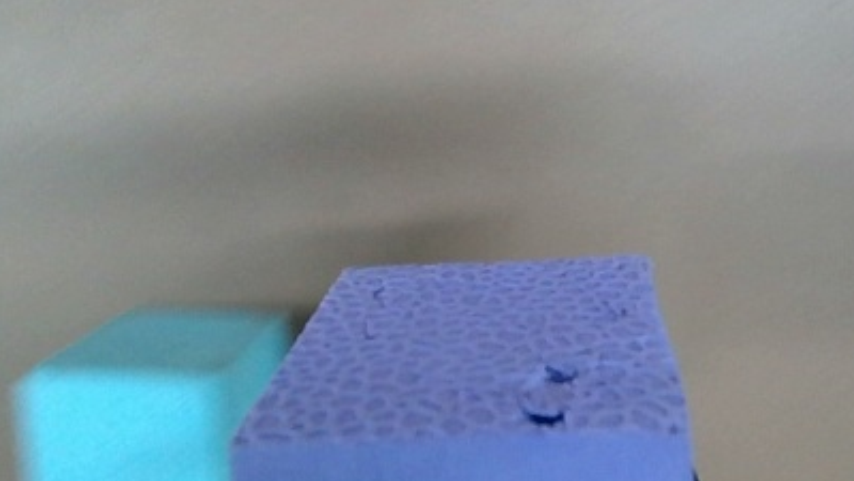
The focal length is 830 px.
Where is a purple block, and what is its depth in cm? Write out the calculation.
Location: (462, 458)
Edges: (233, 477), (690, 457)
Size in pixels = √((690 - 233)² + (477 - 457)²) = 457 px
Actual size ≈ 5.9 cm
Distance = focal length · actual size / size in pixels = 830 · 5.9 / 457 = 10.7 cm
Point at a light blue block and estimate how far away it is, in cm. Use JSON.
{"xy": [124, 420], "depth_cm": 24.3}
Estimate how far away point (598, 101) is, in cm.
28.5
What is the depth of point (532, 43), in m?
0.283
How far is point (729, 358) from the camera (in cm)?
29.8
